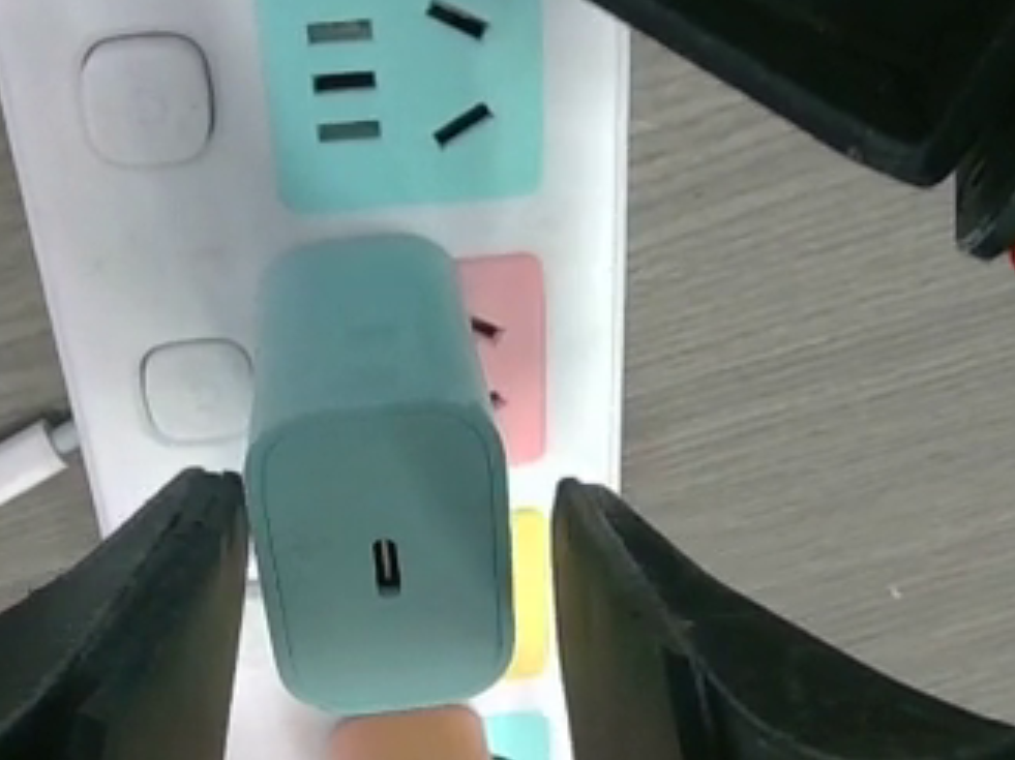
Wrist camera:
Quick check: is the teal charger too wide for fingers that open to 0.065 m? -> no
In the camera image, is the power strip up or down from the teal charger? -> up
